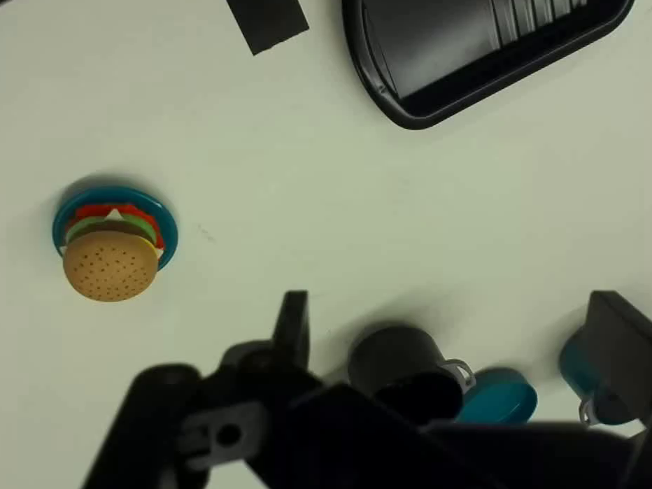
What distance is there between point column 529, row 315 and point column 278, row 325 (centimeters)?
about 57.8 centimeters
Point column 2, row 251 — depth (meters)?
about 0.448 meters
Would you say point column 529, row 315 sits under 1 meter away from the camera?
yes
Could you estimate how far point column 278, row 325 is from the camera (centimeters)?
about 13.4 centimeters
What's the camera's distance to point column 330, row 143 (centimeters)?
about 46.6 centimeters
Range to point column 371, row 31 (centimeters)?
about 41.1 centimeters
